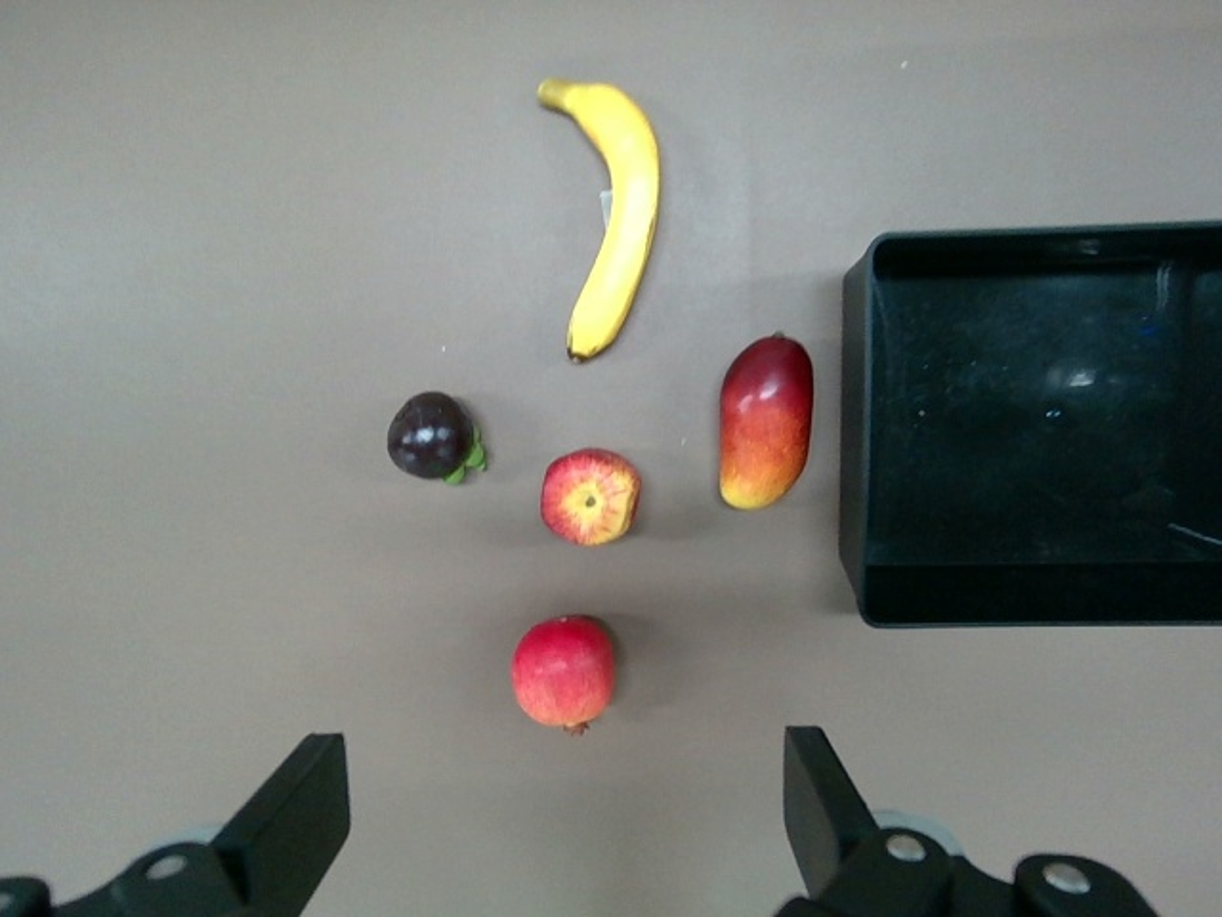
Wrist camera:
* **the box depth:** 523 millimeters.
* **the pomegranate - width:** 73 millimeters.
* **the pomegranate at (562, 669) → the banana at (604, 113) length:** 374 millimeters.
